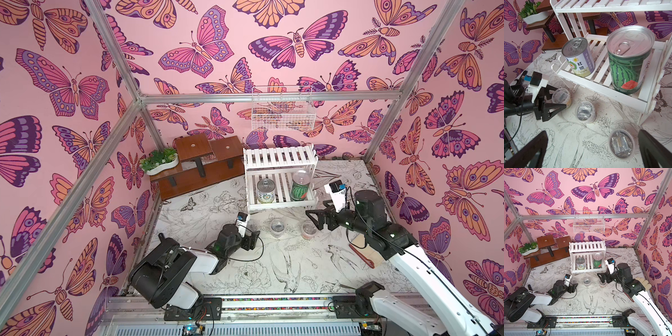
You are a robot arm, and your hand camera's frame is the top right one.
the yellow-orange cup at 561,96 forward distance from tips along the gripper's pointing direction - 25.2 centimetres
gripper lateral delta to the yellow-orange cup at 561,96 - 13.1 centimetres left
